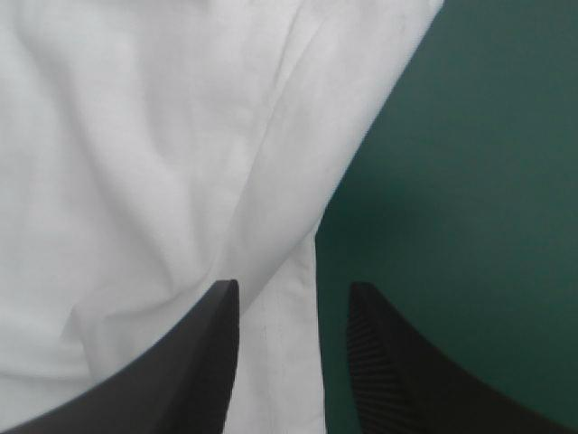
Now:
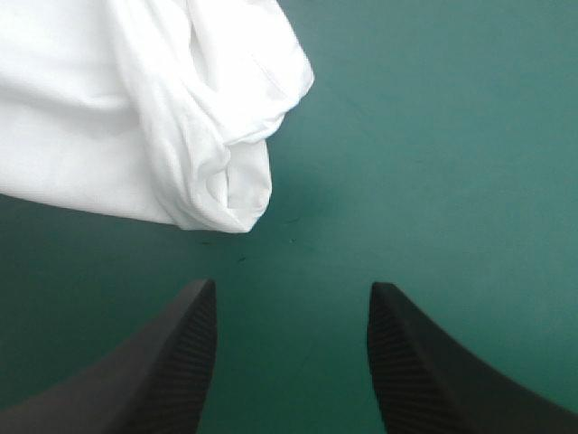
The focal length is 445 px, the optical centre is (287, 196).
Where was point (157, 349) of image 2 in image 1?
on the gripper
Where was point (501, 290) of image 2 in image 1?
out of view
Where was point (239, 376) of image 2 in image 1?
out of view
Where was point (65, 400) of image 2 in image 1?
on the gripper
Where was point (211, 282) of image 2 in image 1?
on the gripper
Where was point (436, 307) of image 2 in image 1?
out of view
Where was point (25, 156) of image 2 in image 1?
out of view
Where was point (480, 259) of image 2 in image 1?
out of view
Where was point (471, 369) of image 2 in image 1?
on the gripper
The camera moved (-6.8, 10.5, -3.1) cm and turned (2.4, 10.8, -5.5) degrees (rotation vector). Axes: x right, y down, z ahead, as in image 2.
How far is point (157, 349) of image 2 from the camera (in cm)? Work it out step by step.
Same point in image 1: it moves with the camera, so can't triangulate
Depth by eye ≈ 8.4 cm
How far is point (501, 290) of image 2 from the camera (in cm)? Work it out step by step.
Same point in image 1: out of view, so can't triangulate
Depth by eye ≈ 23.0 cm
